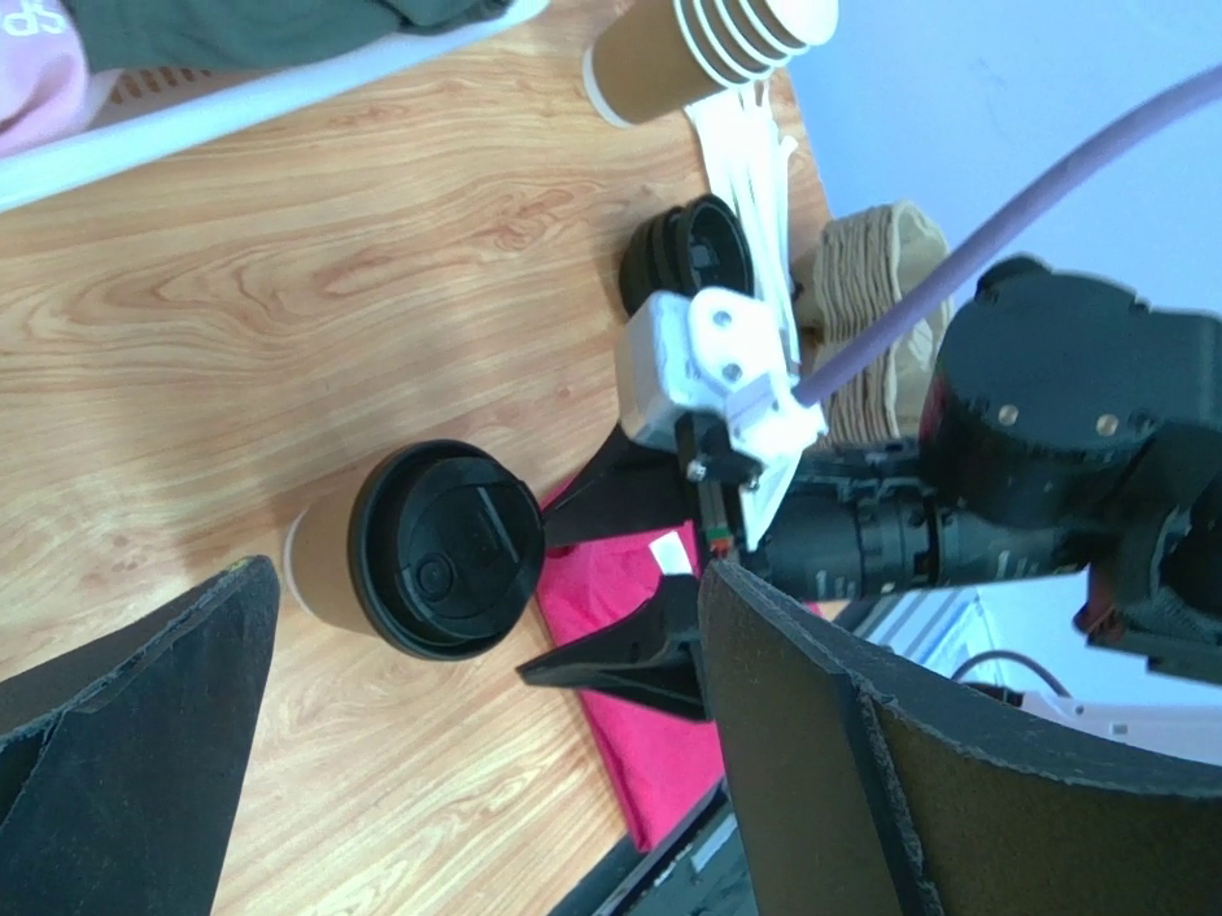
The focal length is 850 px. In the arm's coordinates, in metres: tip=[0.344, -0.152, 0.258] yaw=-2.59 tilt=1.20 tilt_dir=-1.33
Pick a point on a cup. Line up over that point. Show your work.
Cup: at (484, 584)
Where the gripper would land: (113, 622)
Gap right in the image ≈ 0.112 m
Gap up in the image ≈ 0.016 m
Image right, in the arm's axes = (cos(yaw), sin(yaw)) = (cos(-2.59), sin(-2.59)) = (-0.852, -0.524)
Image up, in the arm's axes = (-sin(yaw), cos(yaw)) = (0.524, -0.852)
Move = gap right · image right + gap up · image up = 0.112 · (-0.852, -0.524) + 0.016 · (0.524, -0.852) = (-0.087, -0.072) m
New position = tip + move = (0.344, -0.152) + (-0.087, -0.072) = (0.257, -0.224) m
Length of the move = √((-0.087)² + (-0.072)²) = 0.113 m
Lined up already (within 0.02 m)? 0.113 ≥ 0.02, so no
